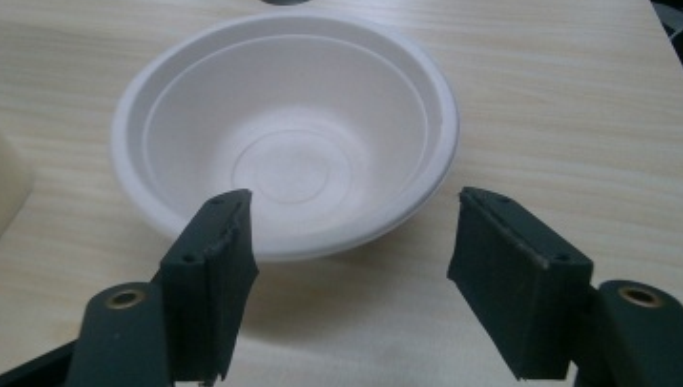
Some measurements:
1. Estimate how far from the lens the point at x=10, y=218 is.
6.9 inches
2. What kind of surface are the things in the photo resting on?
A light wood-grain tabletop
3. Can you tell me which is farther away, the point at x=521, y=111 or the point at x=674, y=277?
the point at x=521, y=111
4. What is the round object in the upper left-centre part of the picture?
It is an empty white bowl.
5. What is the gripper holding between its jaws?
Nothing, the jaws are open
